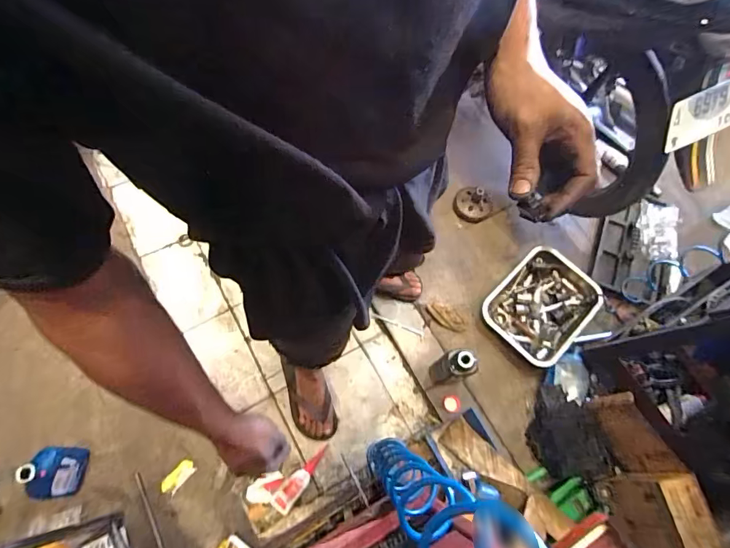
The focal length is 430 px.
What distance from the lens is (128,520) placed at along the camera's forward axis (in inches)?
42.67

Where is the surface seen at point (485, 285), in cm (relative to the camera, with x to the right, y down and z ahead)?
(38.5, 3.6, 135.9)

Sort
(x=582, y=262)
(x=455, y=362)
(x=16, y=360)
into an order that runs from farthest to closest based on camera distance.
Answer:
(x=582, y=262) > (x=16, y=360) > (x=455, y=362)

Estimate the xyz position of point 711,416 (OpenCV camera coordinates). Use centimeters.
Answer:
(83.8, 34.4, 103.3)

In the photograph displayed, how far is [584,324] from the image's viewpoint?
49.88 inches

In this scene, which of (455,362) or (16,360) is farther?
(16,360)

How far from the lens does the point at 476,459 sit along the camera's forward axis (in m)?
1.11

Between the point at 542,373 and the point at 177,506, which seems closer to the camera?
the point at 177,506

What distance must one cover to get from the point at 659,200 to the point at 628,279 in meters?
0.37

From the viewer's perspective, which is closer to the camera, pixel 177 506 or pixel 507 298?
pixel 177 506

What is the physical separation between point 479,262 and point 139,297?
1202mm

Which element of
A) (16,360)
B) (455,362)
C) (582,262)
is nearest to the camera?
(455,362)

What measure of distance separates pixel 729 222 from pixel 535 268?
63.8 cm

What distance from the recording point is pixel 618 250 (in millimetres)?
1415

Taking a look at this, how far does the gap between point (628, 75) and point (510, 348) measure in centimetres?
76.9

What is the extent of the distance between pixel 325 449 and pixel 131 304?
974 millimetres

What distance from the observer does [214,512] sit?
1.09 meters

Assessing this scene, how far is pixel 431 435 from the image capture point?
1.18 m

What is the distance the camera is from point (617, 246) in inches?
56.36

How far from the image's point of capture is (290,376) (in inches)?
48.10

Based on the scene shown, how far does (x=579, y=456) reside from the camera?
1.10m

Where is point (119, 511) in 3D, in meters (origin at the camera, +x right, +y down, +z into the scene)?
(-0.621, 0.601, 1.079)

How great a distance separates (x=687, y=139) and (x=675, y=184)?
25.27 inches
